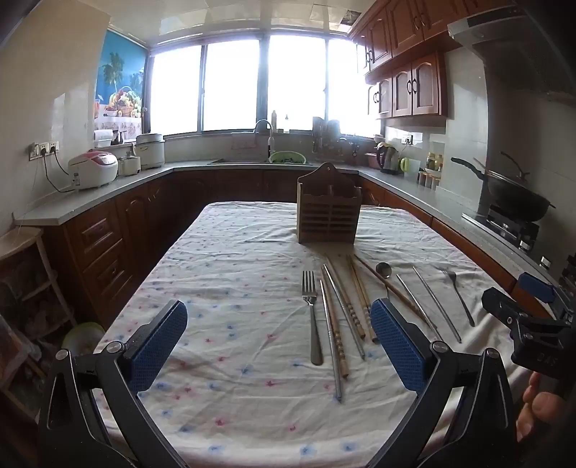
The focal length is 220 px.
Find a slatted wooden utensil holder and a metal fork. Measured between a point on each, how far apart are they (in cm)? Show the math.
Slatted wooden utensil holder: pixel (328, 198), depth ~ 48.5 cm
Metal fork: pixel (309, 286), depth ~ 37.0 cm
Gap in the image plane ~ 18.1 cm
Depth gap = 48.5 - 37.0 = 11.5 cm
Straight-line distance = sqrt(gap in the image plane**2 + depth gap**2) = sqrt(18.1**2 + 11.5**2) = 21.4 cm
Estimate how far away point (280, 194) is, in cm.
164.9
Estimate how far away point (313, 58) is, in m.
1.79
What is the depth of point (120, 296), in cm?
96.2
